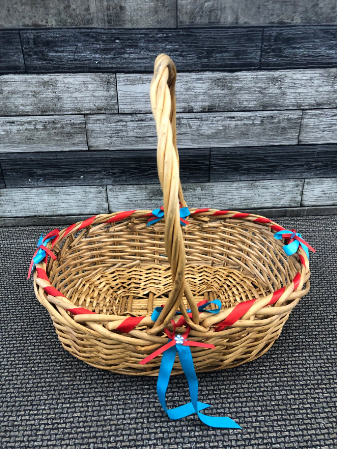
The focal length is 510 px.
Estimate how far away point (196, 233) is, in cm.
96.1
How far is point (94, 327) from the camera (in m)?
0.651
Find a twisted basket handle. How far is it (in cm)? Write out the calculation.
Position in the image: (170, 191)
Edge pixels: (161, 54), (188, 323)
Apparent size = √((188 - 161)² + (323 - 54)²) = 270 px
True size ≈ 31.3 cm
Distance = focal length · true size / apparent size = 510 · 31.3 / 270 = 59.1 cm
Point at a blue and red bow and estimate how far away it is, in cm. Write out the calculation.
Position in the image: (190, 376)
Edge pixels: (164, 330), (207, 425)
Apparent size = √((207 - 164)² + (425 - 330)²) = 104 px
True size ≈ 13.3 cm
Distance = focal length · true size / apparent size = 510 · 13.3 / 104 = 65.2 cm
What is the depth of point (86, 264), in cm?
91.9
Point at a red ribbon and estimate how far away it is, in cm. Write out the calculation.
Position in the image: (174, 343)
Edge pixels: (139, 361), (213, 344)
Apparent size = √((213 - 139)² + (361 - 344)²) = 76 px
True size ≈ 9.5 cm
Distance = focal length · true size / apparent size = 510 · 9.5 / 76 = 63.8 cm
